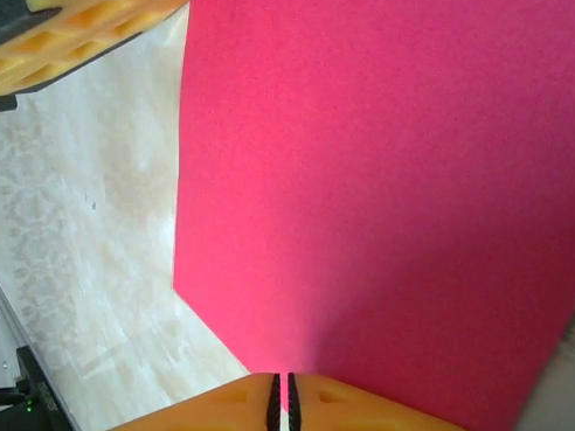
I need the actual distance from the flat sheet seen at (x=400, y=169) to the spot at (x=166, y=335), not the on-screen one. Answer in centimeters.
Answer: approx. 11.4 centimetres
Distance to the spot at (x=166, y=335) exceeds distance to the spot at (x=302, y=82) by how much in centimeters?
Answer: approx. 7.3 centimetres
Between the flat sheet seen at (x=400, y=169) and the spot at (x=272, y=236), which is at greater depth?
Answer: the spot at (x=272, y=236)
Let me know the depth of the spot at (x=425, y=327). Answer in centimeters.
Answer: approx. 7.2 centimetres
